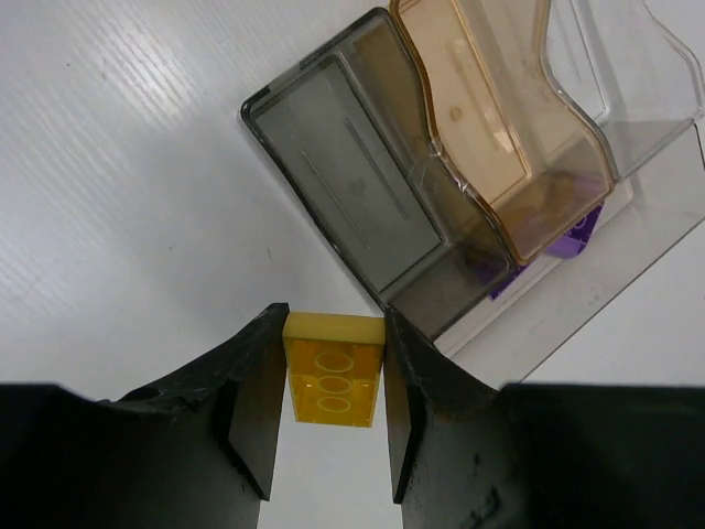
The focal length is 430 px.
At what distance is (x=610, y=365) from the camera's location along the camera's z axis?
0.410 metres

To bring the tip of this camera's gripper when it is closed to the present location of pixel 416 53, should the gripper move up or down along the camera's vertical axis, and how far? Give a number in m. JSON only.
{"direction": "up", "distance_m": 0.116}

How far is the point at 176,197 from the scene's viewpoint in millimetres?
242

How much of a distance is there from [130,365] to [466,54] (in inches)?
11.20

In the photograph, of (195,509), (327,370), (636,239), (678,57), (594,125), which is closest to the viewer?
(195,509)

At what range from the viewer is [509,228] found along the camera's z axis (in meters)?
0.290

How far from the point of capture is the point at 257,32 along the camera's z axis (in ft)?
0.761

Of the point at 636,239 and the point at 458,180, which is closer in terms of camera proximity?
the point at 458,180

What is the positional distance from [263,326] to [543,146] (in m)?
0.270

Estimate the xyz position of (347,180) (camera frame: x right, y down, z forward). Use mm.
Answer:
(-3, -55, 272)

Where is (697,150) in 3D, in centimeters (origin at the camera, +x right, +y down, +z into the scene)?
(23.0, -7.9, 28.5)

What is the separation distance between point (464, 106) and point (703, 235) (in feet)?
0.961

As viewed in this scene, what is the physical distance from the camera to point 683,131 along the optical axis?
28.1cm

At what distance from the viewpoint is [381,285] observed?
301mm

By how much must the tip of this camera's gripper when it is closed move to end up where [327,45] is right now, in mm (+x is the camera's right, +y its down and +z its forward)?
(-5, -113, 37)

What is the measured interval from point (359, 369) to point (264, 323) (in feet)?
0.124

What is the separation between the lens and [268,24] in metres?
0.233

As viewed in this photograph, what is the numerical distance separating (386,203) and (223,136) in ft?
0.357

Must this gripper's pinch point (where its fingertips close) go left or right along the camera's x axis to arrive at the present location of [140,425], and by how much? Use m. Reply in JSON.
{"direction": "left", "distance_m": 0.016}

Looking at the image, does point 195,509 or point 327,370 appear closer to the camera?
point 195,509

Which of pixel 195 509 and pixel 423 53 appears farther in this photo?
pixel 423 53

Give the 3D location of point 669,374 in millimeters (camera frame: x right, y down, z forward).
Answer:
(330, 110, 445)

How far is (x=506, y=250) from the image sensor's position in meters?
0.249

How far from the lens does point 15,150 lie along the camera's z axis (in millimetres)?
211

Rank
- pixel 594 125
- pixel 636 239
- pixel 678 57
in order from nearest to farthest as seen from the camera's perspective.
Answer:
pixel 594 125, pixel 678 57, pixel 636 239

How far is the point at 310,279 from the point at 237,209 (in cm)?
6.4

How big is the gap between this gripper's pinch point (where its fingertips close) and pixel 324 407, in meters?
0.038
